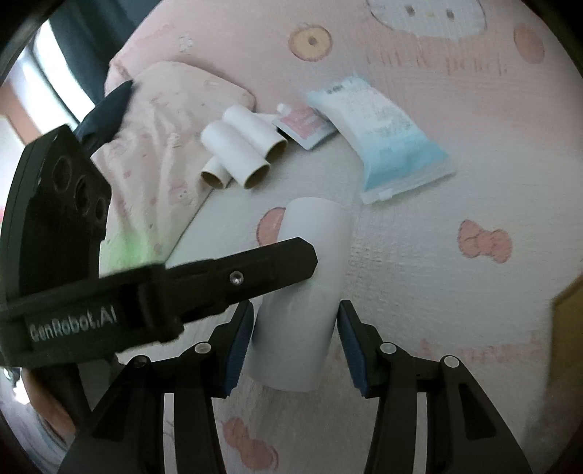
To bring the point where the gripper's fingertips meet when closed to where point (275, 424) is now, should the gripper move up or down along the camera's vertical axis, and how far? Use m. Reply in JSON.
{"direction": "down", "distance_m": 0.094}

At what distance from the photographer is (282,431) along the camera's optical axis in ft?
0.398

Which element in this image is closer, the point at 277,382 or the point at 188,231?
the point at 277,382

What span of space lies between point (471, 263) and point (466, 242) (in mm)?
19

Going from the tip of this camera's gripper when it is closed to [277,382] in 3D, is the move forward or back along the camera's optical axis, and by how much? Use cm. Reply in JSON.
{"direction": "back", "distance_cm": 3.7}

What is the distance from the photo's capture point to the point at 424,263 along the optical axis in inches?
5.84

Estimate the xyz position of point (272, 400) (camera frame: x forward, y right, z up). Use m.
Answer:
(0.138, -0.014, -0.115)

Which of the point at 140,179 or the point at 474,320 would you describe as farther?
the point at 140,179

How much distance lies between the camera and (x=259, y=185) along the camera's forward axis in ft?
0.916

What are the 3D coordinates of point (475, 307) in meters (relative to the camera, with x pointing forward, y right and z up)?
(0.116, 0.131, -0.044)

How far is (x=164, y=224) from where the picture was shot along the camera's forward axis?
271mm

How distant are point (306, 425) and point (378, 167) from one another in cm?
23.5

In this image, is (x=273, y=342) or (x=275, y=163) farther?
(x=275, y=163)

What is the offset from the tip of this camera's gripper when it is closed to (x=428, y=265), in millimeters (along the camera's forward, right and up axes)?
(17, 101, 22)

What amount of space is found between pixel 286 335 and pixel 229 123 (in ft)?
0.875

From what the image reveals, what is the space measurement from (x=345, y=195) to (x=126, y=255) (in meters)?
0.294

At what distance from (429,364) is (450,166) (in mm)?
208

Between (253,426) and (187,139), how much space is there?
360 mm

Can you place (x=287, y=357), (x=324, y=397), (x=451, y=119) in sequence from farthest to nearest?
(x=451, y=119)
(x=324, y=397)
(x=287, y=357)

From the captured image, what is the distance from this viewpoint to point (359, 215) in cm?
19.5

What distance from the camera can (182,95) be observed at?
0.942 ft

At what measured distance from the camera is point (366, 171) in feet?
0.696

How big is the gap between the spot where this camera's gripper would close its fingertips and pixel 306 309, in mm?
32

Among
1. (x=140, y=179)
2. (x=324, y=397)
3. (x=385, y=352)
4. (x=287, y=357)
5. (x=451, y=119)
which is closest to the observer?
(x=385, y=352)

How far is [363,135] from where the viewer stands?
0.709ft

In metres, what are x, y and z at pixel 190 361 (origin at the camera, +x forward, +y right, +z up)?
(0.067, -0.036, -0.041)

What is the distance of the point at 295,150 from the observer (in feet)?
0.964
